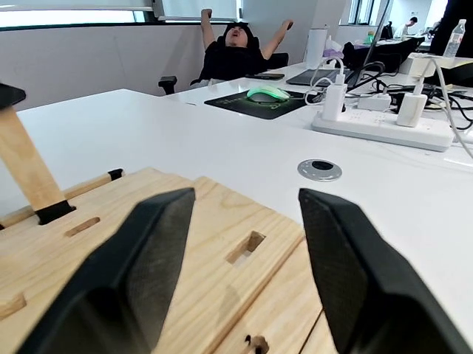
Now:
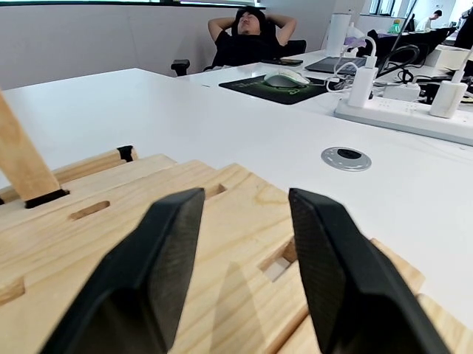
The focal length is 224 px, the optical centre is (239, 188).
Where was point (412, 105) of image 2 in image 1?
[380, 116]
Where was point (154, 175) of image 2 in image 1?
[141, 194]
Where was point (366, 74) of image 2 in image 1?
[336, 90]
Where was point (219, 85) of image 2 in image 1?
[205, 102]
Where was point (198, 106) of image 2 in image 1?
[184, 124]
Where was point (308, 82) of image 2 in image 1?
[288, 96]
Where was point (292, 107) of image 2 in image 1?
[272, 121]
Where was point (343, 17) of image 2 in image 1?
[320, 32]
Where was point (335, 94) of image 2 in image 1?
[313, 106]
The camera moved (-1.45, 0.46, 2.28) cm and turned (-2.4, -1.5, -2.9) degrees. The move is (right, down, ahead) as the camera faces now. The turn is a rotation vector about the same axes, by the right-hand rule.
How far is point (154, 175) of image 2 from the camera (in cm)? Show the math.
Match in image 1: (141, 194)
Lens distortion: small
Corrected for the turn = (141, 194) rotated by (2.4, 1.5, 2.9) degrees = (148, 180)
Parallax in x = 148 - 154 = -6 px, too small to triangulate
Depth ≈ 22.0 cm
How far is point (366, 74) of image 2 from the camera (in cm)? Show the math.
Match in image 1: (336, 90)
Lens distortion: small
Corrected for the turn = (336, 90) rotated by (2.4, 1.5, 2.9) degrees = (350, 83)
Parallax in x = 350 - 366 = -16 px
Pixels from centre = 350 - 239 = 111 px
Depth = (focal length * move right - pixels from centre * move ahead) / parallax = (224 * (-1.45) - 111 * 2.28) / (-16) = (-324.8 - 253.08) / (-16) = -577.88 / (-16) = 36.1 cm
